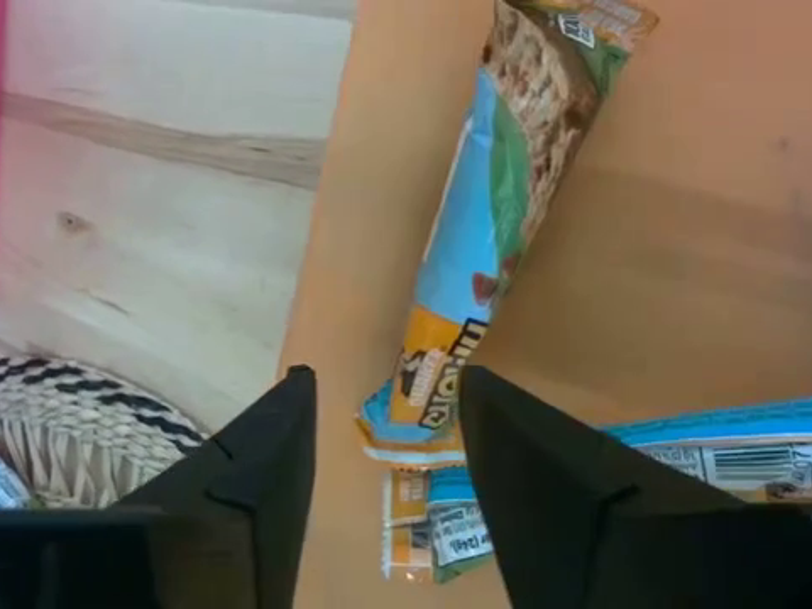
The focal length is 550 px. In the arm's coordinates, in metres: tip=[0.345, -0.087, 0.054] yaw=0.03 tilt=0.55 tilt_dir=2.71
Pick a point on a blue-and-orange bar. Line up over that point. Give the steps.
Blue-and-orange bar: pixel (488, 254)
Where the gripper would land: (445, 365)
Gap right in the picture: about 0.009 m
Gap up in the picture: about 0.027 m
Picture right, in the arm's axes = (cos(yaw), sin(yaw)) = (cos(0.03), sin(0.03)) = (1.000, 0.030)
Picture up, in the arm's axes = (-sin(yaw), cos(yaw)) = (-0.030, 1.000)
Move = gap right * picture right + gap up * picture up = 0.009 * (1.000, 0.030) + 0.027 * (-0.030, 1.000) = (0.008, 0.027) m
Target = tip + move = (0.345, -0.087) + (0.008, 0.027) = (0.353, -0.060) m
Length of the move = sqrt(0.008^2 + 0.027^2) = 0.028 m
Lined up already (within 0.02 m)? 0.028 >= 0.02, so no
